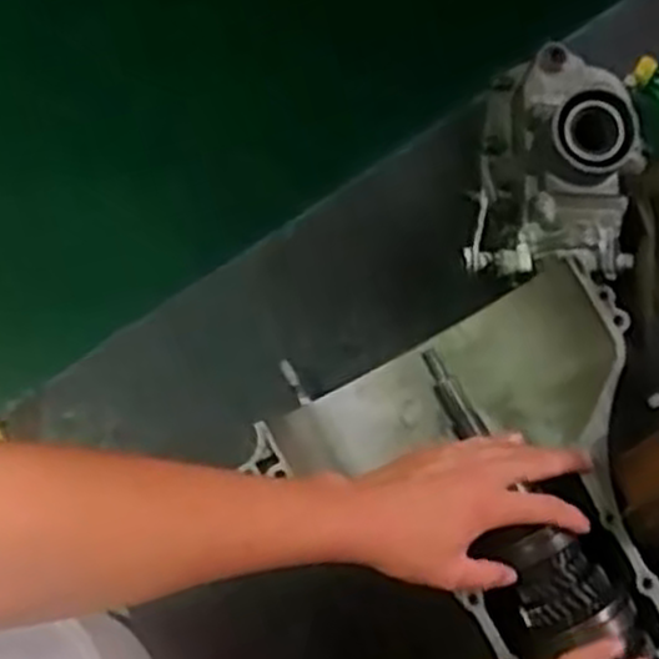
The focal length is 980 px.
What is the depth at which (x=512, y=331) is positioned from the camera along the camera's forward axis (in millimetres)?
797

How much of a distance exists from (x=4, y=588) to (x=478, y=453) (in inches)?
13.02

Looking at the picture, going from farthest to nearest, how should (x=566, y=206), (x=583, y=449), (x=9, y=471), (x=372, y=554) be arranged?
1. (x=566, y=206)
2. (x=583, y=449)
3. (x=372, y=554)
4. (x=9, y=471)

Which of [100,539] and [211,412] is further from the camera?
[211,412]

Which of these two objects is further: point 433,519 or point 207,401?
point 207,401

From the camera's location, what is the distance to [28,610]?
0.44 meters

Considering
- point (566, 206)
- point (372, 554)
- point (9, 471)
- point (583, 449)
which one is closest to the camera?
point (9, 471)

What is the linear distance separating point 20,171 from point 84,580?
1589mm

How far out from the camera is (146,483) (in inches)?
18.61

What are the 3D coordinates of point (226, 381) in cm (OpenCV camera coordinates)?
(-8.6, 4.4, 83.4)

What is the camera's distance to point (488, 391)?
82.6cm

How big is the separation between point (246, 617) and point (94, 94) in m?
1.38

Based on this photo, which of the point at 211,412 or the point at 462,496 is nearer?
the point at 462,496

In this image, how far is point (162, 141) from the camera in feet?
6.48

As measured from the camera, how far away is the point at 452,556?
0.62m

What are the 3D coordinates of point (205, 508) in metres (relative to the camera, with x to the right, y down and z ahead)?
(-0.062, 0.091, 0.496)

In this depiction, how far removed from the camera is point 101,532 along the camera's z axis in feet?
1.47

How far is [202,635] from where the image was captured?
0.81 m

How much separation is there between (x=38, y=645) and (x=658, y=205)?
1.879 feet

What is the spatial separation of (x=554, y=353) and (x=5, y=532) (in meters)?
0.48

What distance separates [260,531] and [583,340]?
0.34 m

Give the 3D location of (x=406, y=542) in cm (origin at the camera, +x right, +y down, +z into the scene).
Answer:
(4.8, 13.2, 60.1)

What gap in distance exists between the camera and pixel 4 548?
1.355 feet
